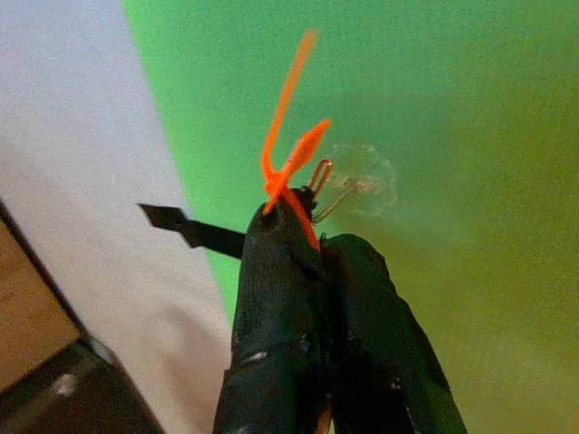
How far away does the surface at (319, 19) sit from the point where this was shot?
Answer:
9.6cm
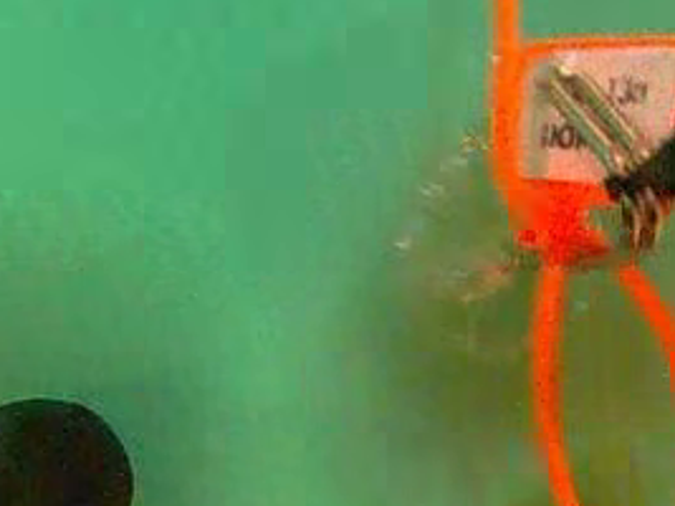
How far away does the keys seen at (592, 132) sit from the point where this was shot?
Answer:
11.2cm
